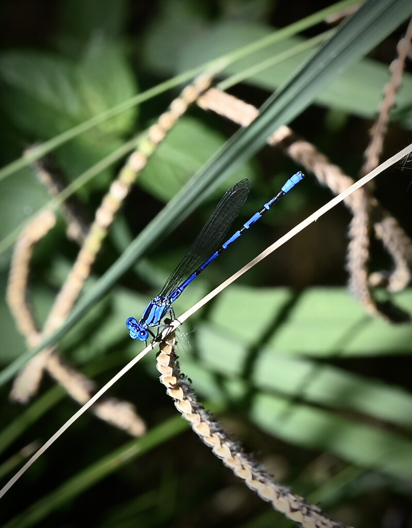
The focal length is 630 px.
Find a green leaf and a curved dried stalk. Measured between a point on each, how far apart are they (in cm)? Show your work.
Green leaf: pixel (184, 159), depth ≈ 11.0 cm
Curved dried stalk: pixel (80, 276), depth ≈ 10.0 cm
Offset in the image plane ≈ 2.6 cm
Depth offset = 11.0 − 10.0 = 1.0 cm
Straight-line distance = √(offset in the image plane² + depth offset²) = √(2.6² + 1.0²) = 2.8 cm
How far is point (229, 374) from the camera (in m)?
0.11
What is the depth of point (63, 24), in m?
0.13
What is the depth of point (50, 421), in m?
0.12
